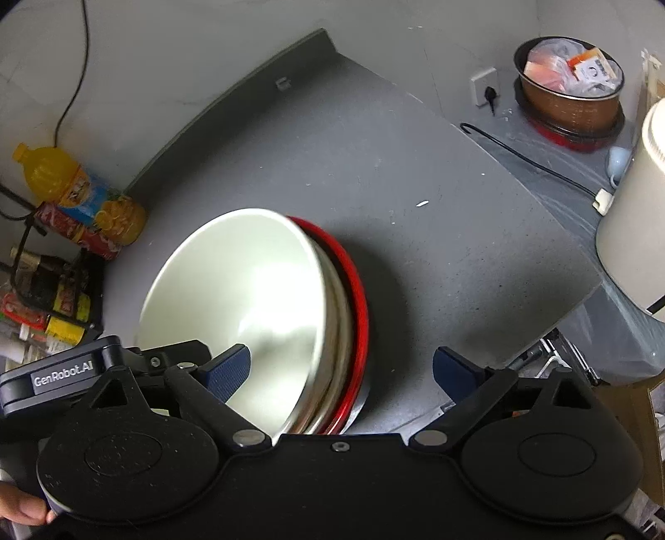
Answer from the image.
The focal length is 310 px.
Between the juice bottle near x=83, y=191 and the cream bowl near x=249, y=290, the lens is nearest to the cream bowl.
Pixel x=486, y=335 appears at a camera distance of 17.9 cm.
Relative to the camera, the brown bin near x=573, y=92 sits at a depth of 32.1 cm.
From the lens, pixel x=432, y=263 is about 21.2 cm away.
From the viewpoint of this photo, pixel x=547, y=116 is 39.4 cm away.
Measured point to point, the brown bin near x=573, y=92 and the cream bowl near x=249, y=290 are 54.6 cm apart.
From pixel x=385, y=114 to the juice bottle near x=83, y=191 it is 42.9 cm.
